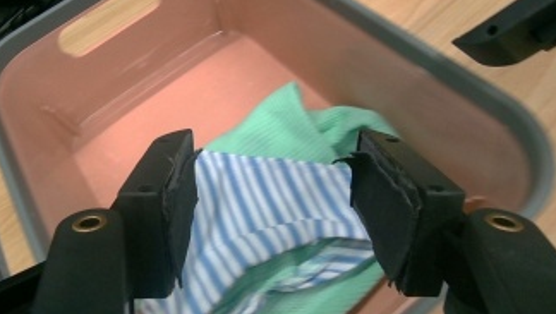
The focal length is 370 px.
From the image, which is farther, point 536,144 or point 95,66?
point 95,66

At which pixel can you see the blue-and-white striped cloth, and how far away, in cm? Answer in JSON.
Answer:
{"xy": [268, 217], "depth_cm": 21.0}

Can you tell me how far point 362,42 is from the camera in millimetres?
206

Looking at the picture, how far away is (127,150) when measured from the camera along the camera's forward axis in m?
0.28

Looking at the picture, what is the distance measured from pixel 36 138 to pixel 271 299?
0.18 meters

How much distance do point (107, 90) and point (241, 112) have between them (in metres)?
0.11

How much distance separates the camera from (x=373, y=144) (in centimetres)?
10.2

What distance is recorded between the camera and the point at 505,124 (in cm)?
15.9

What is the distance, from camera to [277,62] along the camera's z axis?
0.989 feet

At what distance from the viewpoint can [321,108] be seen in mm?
273

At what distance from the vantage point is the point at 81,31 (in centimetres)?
26.3

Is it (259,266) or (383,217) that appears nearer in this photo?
(383,217)

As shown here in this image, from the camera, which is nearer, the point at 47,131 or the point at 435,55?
the point at 435,55

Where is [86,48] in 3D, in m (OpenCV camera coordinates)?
(-0.142, -0.080, 0.267)

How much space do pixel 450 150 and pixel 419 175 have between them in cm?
13.3

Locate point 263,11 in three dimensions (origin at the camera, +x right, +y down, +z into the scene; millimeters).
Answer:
(-11, -107, 275)

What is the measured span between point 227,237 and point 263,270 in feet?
0.09

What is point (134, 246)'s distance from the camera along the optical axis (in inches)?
3.05
